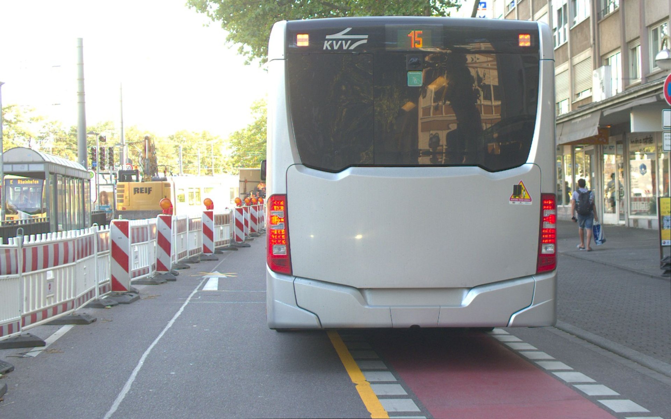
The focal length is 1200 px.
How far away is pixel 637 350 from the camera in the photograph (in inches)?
463

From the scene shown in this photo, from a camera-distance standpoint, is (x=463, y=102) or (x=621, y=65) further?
(x=621, y=65)

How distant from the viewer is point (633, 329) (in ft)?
44.0

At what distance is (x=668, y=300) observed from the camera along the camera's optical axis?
16595 mm

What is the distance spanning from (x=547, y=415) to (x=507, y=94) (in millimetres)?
2817

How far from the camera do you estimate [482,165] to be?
994 centimetres

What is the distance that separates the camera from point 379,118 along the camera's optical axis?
987 centimetres

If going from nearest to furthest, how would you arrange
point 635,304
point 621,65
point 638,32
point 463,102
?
point 463,102, point 635,304, point 638,32, point 621,65

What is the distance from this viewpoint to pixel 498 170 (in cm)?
998

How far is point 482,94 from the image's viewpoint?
9864 mm

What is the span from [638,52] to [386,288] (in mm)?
29493

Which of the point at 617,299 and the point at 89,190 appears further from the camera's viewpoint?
the point at 89,190

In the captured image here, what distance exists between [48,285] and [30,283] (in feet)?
2.23

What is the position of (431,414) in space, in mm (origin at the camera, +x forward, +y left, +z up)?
(8375, -685, -1458)

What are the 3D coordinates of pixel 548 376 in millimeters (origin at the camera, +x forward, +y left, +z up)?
(10294, -1852, -1465)

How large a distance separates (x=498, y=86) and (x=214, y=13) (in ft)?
86.3

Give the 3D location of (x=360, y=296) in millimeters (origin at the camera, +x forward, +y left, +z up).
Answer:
(9884, -227, -751)

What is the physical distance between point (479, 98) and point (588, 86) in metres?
35.9

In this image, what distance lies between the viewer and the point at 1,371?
386 inches

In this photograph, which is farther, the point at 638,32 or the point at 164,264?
the point at 638,32

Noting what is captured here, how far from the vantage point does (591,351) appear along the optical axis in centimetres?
1191

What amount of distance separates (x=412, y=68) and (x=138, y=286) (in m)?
8.26

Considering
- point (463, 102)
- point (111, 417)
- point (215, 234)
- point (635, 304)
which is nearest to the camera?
point (111, 417)
